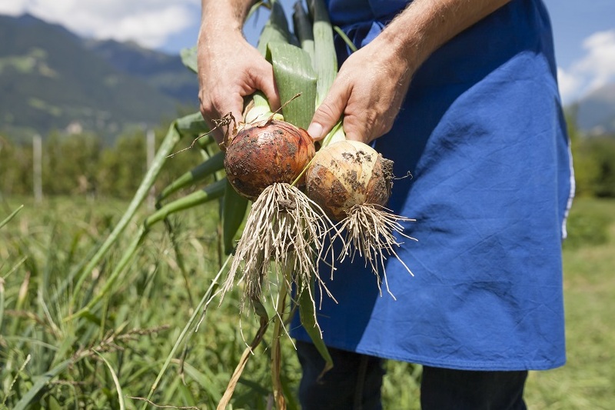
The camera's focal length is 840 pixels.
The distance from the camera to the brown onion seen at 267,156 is 0.869 m.
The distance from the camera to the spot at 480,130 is 1.040 m.
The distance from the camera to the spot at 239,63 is 0.974 m.
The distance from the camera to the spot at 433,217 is 1.054 m.
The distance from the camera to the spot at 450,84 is 1.056 m.
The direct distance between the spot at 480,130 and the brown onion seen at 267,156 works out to 0.312 m.
